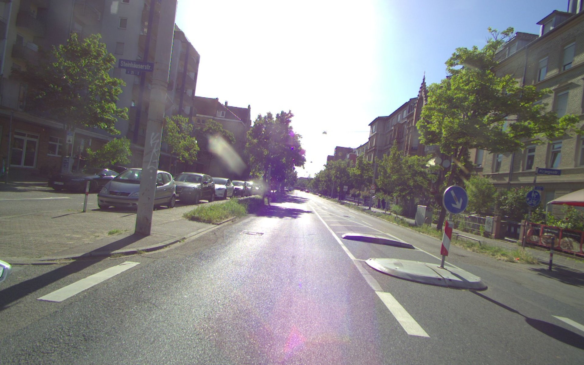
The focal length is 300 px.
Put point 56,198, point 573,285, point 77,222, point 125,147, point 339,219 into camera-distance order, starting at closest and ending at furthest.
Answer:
point 77,222, point 573,285, point 56,198, point 339,219, point 125,147

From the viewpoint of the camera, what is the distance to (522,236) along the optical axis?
16.5m

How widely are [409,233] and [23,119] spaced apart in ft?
84.0

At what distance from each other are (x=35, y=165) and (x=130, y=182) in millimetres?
18998

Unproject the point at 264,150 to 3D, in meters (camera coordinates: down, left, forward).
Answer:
(-3.41, 2.53, 26.18)

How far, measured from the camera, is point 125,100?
33.9 m

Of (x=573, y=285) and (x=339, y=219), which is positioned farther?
(x=339, y=219)

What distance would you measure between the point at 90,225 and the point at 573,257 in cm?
1863

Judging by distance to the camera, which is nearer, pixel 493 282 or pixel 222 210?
pixel 493 282

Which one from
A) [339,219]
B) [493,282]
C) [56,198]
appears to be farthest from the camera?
[339,219]

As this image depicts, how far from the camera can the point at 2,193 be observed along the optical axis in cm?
1205

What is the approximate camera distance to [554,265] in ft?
35.6

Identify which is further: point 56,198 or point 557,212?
point 557,212

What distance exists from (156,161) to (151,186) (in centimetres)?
56

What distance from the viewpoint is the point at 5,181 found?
1528cm

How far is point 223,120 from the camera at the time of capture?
6213cm

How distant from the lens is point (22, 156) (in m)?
22.4

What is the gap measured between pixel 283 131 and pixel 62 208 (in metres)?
18.0

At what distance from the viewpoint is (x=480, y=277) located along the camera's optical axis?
23.4 ft

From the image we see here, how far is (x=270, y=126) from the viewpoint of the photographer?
2574cm

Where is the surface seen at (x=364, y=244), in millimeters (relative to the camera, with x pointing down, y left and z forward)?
(1653, -2271, 9567)

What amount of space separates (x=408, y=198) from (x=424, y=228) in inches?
736

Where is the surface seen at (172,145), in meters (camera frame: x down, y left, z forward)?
(-5.15, 14.25, 35.46)
